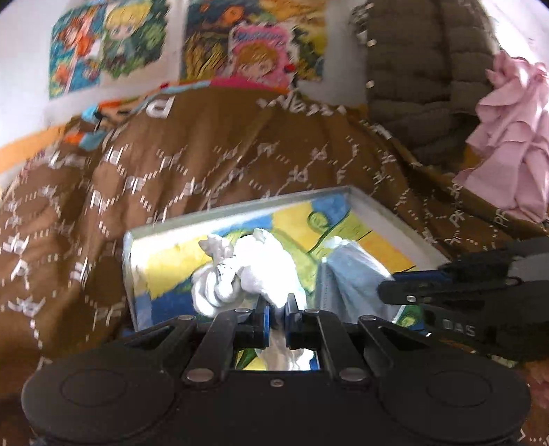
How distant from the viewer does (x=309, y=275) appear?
29.8 centimetres

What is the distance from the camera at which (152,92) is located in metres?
0.756

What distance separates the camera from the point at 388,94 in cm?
63.5

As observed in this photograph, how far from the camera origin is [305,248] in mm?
336

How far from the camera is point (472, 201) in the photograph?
363 millimetres

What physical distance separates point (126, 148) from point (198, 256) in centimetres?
23.1

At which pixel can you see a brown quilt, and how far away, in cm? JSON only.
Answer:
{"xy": [211, 164], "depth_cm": 39.4}

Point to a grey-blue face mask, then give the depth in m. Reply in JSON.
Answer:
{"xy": [351, 272], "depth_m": 0.216}

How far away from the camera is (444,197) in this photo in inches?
16.59

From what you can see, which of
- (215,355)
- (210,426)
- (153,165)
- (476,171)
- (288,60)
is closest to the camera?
(210,426)

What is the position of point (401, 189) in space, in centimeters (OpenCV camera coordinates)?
(23.6, -6.5, 44.3)

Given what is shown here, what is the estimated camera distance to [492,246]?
0.312 meters

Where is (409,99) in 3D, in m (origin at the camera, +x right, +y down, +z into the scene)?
(0.373, -0.349, 0.599)

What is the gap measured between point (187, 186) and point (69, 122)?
2.103ft

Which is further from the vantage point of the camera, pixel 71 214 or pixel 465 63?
pixel 465 63

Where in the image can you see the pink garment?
[511, 136]

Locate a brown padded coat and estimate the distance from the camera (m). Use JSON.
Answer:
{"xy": [420, 74], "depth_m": 0.543}

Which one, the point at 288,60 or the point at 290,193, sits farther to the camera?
the point at 288,60

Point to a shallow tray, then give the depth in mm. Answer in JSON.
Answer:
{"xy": [386, 213], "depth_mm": 376}

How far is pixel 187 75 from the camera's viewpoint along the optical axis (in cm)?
77.6

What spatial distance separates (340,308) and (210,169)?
0.282 metres

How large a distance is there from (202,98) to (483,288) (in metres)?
0.551
